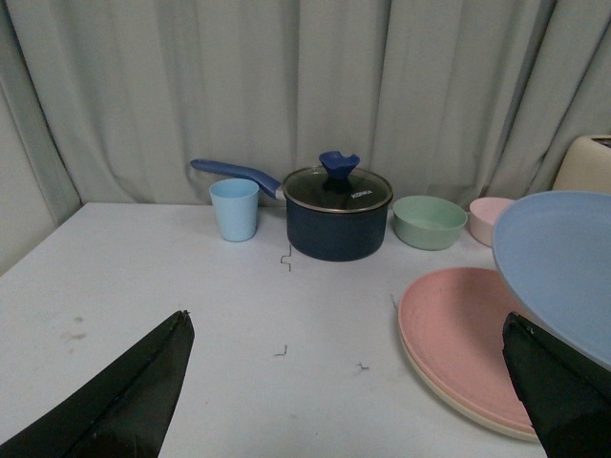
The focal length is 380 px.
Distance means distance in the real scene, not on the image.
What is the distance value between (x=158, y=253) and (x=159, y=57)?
0.290m

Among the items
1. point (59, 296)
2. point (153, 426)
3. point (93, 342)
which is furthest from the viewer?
point (59, 296)

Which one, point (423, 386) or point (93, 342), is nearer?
point (423, 386)

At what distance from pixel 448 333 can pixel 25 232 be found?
0.634 meters

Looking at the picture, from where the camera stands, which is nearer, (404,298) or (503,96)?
(404,298)

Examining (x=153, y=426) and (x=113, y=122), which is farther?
(x=113, y=122)

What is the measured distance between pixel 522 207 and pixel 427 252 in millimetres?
215

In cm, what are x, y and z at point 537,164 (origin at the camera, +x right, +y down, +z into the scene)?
(40.2, -12.1, 65.7)

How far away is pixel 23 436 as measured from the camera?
6.0 centimetres

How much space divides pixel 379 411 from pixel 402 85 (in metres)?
0.451

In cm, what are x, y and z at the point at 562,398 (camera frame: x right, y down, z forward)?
(5.4, 3.5, 7.9)

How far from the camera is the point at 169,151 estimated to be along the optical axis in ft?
2.102

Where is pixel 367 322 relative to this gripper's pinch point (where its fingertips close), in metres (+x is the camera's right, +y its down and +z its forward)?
(0.067, 0.087, 0.365)

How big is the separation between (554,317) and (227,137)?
1.677 feet

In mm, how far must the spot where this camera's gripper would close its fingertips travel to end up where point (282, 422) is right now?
295

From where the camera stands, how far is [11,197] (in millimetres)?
560

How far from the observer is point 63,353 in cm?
41.7

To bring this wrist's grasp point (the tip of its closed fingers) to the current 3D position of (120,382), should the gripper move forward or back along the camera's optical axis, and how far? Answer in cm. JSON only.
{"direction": "back", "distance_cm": 3.0}

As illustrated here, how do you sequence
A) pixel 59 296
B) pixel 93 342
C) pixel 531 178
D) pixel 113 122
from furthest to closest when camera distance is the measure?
pixel 531 178 → pixel 113 122 → pixel 59 296 → pixel 93 342

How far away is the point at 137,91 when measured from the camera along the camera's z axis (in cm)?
57.9

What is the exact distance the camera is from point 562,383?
0.079 m

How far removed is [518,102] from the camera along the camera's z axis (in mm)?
608

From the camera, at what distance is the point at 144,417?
7.7cm

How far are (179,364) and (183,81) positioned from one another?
1.905 ft

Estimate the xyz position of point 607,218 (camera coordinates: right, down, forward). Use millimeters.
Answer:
(317, -16, 395)

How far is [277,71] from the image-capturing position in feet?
1.872

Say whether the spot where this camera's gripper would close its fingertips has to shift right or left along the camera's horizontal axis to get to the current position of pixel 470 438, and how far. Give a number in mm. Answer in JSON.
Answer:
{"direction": "right", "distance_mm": 139}
